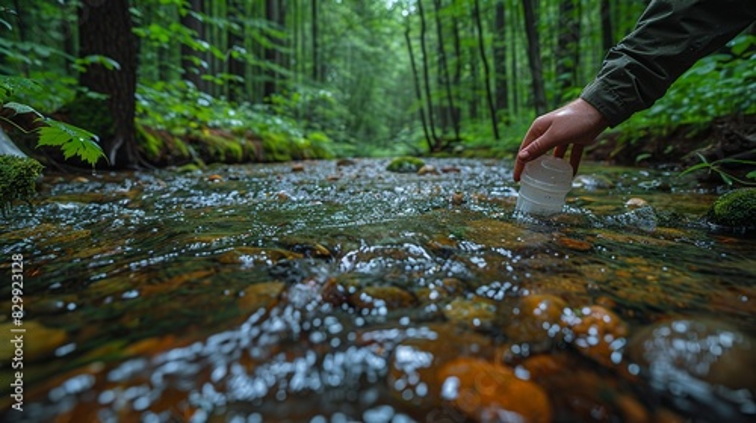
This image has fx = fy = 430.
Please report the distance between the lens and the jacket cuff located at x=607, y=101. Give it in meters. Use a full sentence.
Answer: In camera coordinates, the jacket cuff located at x=607, y=101 has a depth of 0.664 m.
